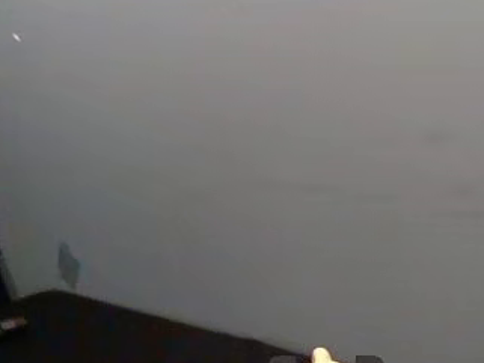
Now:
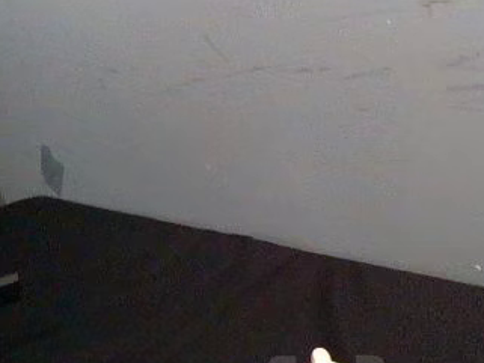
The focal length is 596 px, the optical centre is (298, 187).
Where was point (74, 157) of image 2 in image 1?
[92, 255]
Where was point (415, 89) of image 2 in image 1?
[422, 213]
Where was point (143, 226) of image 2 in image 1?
[157, 326]
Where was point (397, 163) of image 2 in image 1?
[405, 279]
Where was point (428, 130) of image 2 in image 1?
[435, 250]
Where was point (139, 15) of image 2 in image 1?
[163, 131]
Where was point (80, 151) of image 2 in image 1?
[98, 250]
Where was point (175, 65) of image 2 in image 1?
[195, 177]
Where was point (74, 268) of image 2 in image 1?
out of view
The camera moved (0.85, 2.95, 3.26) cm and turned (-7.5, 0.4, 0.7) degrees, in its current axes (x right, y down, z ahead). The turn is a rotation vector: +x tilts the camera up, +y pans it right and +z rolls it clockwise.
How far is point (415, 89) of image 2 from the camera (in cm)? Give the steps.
Match in image 1: (422, 213)
Lens distortion: small
With the camera's turn undone = (422, 213) rotated by (7.5, -0.4, -0.7) degrees = (418, 133)
Parallax in y = 133 - 89 = 44 px
Pixels from centre = 133 - 187 = -54 px
Depth = (focal length · move down - pixels from centre · move ahead) / parallax = (596 · 2.95 - (-54) · 3.26) / 44 = (1758.2 - (-176.04)) / 44 = 1934.24 / 44 = 44.0 cm
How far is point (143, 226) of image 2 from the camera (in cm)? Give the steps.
Match in image 1: (157, 326)
Lens distortion: small
With the camera's turn undone = (157, 326) rotated by (7.5, -0.4, -0.7) degrees = (157, 248)
Parallax in y = 248 - 226 = 22 px
Pixels from centre = 248 - 187 = 61 px
Depth = (focal length · move down - pixels from centre · move ahead) / parallax = (596 · 2.95 - 61 · 3.26) / 22 = (1758.2 - 198.86) / 22 = 1559.34 / 22 = 70.9 cm
